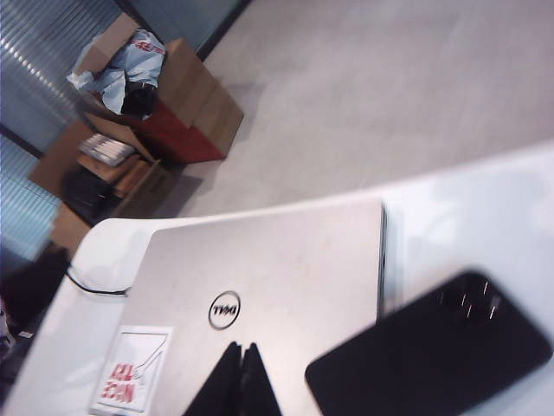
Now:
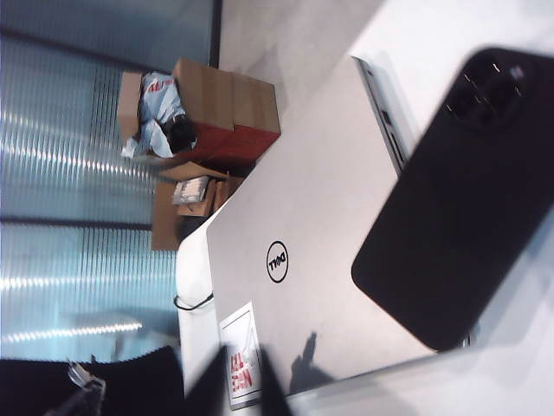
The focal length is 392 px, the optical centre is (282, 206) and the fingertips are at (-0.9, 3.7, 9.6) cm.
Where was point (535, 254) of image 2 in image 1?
out of view
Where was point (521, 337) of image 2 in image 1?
out of view
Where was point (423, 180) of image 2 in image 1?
[396, 337]
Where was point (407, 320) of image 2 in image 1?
out of view
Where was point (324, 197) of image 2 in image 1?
[303, 290]
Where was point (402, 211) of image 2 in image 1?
[371, 350]
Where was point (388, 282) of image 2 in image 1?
[336, 398]
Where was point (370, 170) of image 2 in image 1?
[355, 299]
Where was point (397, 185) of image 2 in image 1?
[375, 328]
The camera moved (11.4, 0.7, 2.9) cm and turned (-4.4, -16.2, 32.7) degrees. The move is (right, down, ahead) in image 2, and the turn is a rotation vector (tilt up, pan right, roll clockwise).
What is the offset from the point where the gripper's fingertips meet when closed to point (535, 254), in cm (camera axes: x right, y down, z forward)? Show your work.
Match in image 1: out of view, so can't triangulate
Estimated depth ≈ 20.2 cm
Right of the camera ≈ 12.9 cm
Down from the camera ≈ 2.4 cm
From the fingertips = (right, down, depth) − fingertips = (12.9, 2.4, 20.2) − (-0.9, 3.7, 9.6) = (13.8, -1.3, 10.6) cm
Would the fingertips close on that exact spot? no
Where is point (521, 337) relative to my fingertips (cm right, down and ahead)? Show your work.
Match in image 1: out of view, so can't triangulate
Estimated depth ≈ 20.4 cm
Right of the camera = (x − centre x) × depth / focal length = (521 − 282) × 20.4 / 392 = 12.4 cm
Down from the camera = (y − centre y) × depth / focal length = (337 − 206) × 20.4 / 392 = 6.8 cm
From the fingertips = (right, down, depth) − fingertips = (12.4, 6.8, 20.4) − (-0.9, 3.7, 9.6) = (13.3, 3.1, 10.8) cm
Would the fingertips close on that exact spot? no
